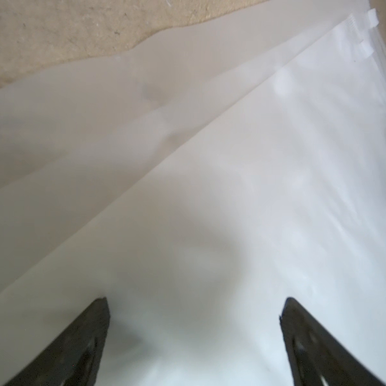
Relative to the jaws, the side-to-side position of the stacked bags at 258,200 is 3.6cm to the right.
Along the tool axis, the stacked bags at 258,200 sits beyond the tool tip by 5.0cm.
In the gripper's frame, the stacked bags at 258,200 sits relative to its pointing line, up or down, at 2.5cm up.
